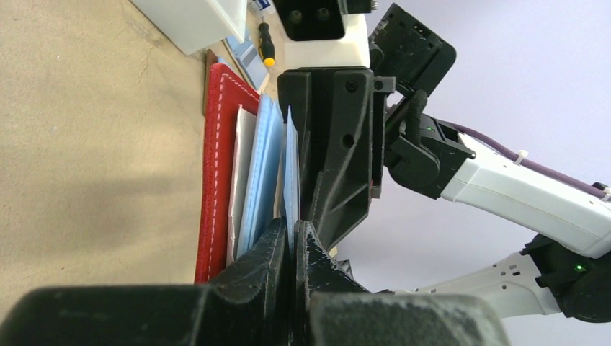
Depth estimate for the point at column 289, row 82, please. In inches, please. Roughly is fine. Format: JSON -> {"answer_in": 8}
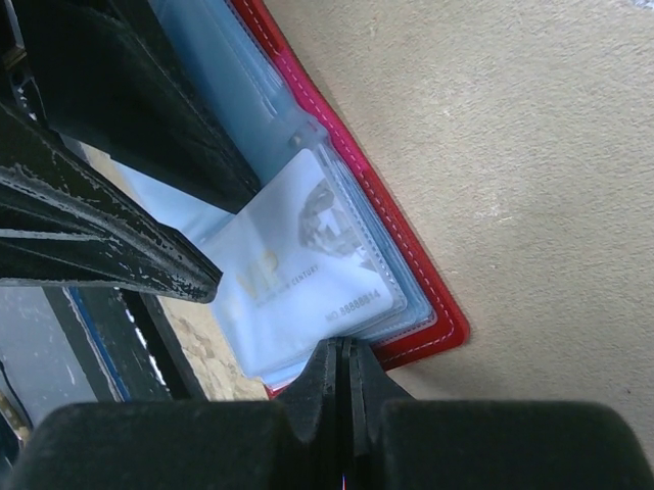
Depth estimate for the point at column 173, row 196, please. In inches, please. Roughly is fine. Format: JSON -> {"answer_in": 7}
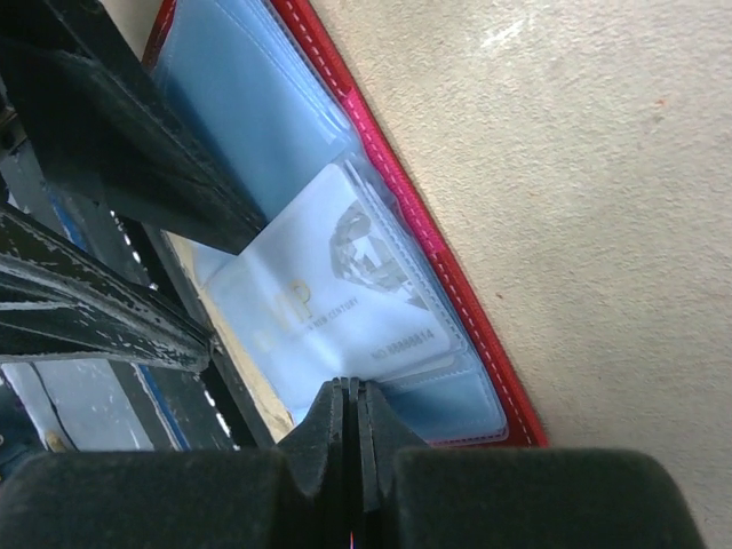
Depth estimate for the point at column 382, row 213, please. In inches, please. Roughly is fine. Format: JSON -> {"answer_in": 5}
